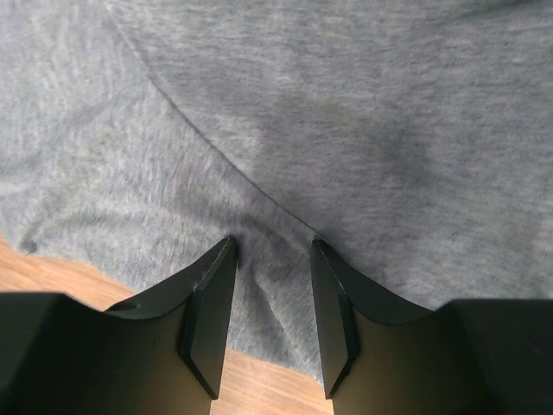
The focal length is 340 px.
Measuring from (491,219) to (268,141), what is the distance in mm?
85

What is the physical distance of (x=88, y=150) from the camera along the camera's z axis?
0.152m

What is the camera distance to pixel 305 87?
0.395 feet

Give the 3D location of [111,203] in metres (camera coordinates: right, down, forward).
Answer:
(-0.080, -0.002, 0.161)

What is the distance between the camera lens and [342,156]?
0.410 feet

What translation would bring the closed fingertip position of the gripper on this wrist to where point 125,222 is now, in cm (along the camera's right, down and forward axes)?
(-7.0, -1.1, 1.1)

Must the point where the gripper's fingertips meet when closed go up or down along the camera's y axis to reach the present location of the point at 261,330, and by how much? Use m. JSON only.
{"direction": "down", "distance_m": 0.042}

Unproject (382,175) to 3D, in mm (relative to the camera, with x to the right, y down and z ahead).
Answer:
(38, -11, 124)

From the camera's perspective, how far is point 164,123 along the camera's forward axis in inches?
5.42

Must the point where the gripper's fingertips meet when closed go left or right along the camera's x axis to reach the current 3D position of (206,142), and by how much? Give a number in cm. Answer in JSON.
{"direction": "left", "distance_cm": 2.6}

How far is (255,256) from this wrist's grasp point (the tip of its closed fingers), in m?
0.008

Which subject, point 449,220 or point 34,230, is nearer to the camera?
point 449,220

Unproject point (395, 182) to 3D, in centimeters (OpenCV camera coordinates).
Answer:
(4.3, -0.9, 12.4)

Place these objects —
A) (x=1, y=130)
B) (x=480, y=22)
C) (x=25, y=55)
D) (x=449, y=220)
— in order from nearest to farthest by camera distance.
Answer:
(x=480, y=22) < (x=449, y=220) < (x=25, y=55) < (x=1, y=130)

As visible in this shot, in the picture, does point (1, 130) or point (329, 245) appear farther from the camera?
point (1, 130)

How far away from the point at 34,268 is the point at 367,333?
23.5cm

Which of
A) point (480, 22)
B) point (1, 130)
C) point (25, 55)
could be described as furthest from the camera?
point (1, 130)

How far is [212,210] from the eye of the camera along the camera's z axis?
144 millimetres

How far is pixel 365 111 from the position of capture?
0.118 m

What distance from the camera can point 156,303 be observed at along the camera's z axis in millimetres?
77

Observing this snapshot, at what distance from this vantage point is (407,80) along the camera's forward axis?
11.2 centimetres

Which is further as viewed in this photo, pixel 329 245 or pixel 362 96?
pixel 329 245

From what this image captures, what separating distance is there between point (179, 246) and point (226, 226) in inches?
1.12

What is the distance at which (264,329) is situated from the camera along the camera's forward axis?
0.163m

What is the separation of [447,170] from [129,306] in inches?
4.24

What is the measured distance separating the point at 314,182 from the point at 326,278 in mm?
39

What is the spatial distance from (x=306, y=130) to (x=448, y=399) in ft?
0.332
